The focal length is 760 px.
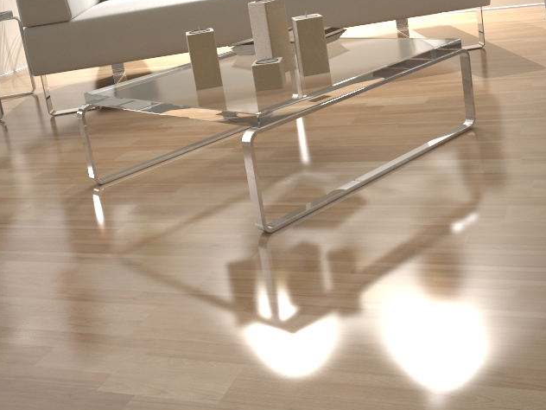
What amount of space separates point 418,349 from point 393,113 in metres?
1.27

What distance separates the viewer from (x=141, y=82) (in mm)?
2023

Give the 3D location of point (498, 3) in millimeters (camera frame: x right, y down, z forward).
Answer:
(1200, -1056, 3883)

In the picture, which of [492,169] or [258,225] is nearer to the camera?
[258,225]

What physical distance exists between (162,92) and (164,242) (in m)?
0.42

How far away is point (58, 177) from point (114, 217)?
0.46 m

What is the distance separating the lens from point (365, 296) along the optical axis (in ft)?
4.20

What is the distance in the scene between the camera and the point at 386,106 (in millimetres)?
2373

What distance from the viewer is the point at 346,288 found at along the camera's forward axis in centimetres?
132

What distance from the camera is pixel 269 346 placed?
1187 millimetres

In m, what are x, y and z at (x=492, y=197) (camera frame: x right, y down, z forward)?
(0.45, -0.02, 1.58)

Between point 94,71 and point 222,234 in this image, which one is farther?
point 94,71

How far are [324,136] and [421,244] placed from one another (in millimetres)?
804

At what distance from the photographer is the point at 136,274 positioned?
1.50 metres

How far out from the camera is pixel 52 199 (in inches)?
79.2

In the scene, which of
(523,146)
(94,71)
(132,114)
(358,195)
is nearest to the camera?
(358,195)

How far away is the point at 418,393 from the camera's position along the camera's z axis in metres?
1.03

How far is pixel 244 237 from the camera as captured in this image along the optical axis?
1584 millimetres

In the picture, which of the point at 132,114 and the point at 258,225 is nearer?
the point at 258,225

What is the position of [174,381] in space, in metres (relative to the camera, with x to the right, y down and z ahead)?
(-0.14, 0.25, 1.14)

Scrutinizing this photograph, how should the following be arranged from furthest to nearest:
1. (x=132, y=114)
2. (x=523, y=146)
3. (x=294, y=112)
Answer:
(x=132, y=114), (x=523, y=146), (x=294, y=112)

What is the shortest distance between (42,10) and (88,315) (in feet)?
5.59

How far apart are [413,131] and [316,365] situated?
1.11 meters
